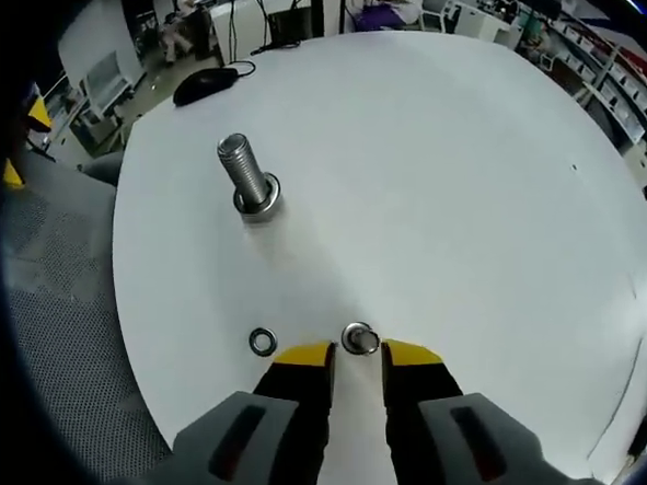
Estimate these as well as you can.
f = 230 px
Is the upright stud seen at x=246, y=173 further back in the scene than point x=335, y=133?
no

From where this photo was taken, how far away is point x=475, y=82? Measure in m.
about 0.254 m

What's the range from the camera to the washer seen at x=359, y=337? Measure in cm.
about 13.1 cm

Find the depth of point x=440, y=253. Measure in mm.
about 150 mm

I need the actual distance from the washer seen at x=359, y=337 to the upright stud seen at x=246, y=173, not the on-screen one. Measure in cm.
about 12.0 cm

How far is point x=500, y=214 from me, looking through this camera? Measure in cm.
about 15.8 cm

